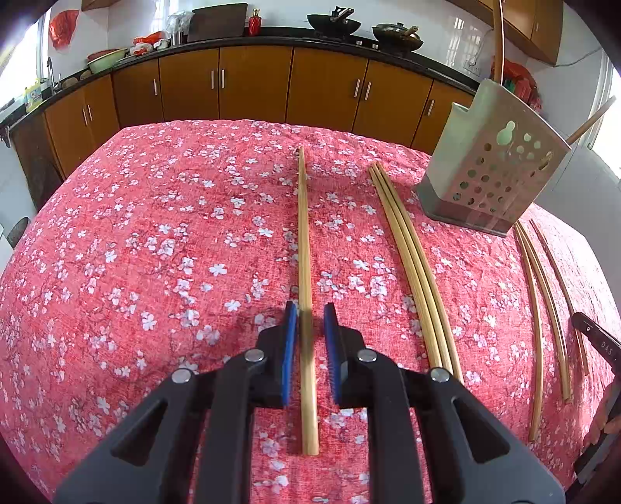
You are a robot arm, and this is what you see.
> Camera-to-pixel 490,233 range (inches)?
~8.2 inches.
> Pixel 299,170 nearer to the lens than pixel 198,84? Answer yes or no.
Yes.
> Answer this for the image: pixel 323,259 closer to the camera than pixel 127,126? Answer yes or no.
Yes.
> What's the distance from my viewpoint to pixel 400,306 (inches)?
~5.5 inches.
